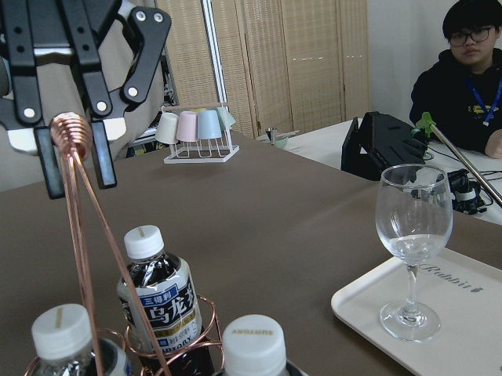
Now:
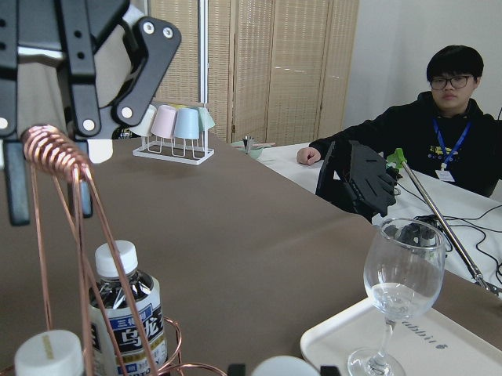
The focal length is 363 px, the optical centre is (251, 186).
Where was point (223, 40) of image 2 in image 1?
[234, 41]
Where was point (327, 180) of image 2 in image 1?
[351, 154]
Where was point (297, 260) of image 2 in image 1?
[326, 232]
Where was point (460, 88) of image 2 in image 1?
[482, 42]
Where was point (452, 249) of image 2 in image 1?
[493, 202]
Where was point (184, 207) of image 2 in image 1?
[215, 201]
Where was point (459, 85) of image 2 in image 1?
[481, 39]
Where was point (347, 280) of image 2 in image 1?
[376, 242]
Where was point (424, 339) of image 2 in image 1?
[458, 285]
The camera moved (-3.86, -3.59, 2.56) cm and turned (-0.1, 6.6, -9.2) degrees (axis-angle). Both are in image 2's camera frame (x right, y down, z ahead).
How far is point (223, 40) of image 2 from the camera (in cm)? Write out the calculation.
Same point in image 1: (234, 41)
Lens distortion: small
Without the rotation = (234, 41) rotated by (0.1, -6.6, 9.2) degrees = (216, 35)
Shift in x = 216 - 223 = -7 px, too small to triangulate
Depth by eye ~ 179.6 cm
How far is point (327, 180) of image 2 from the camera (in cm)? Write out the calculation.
Same point in image 1: (351, 154)
Lens distortion: small
Without the rotation = (351, 154) rotated by (0.1, -6.6, 9.2) degrees = (311, 167)
Shift in x = 311 - 327 = -16 px
Pixels from centre = 311 - 251 = 60 px
Depth = (focal length * move right - pixels from centre * move ahead) / shift = (363 * (-3.86) - 60 * 2.56) / (-16) = (-1401.18 - 153.6) / (-16) = -1554.78 / (-16) = 97.2 cm
